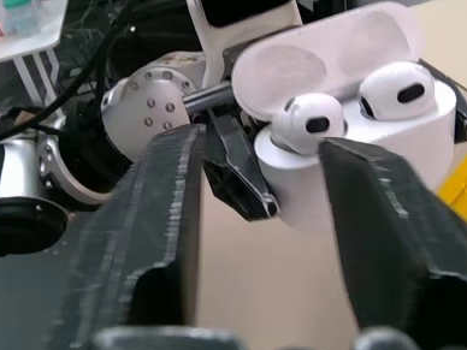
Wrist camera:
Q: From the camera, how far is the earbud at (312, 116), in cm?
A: The earbud at (312, 116) sits about 14.8 cm away.
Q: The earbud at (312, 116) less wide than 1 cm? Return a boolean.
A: False
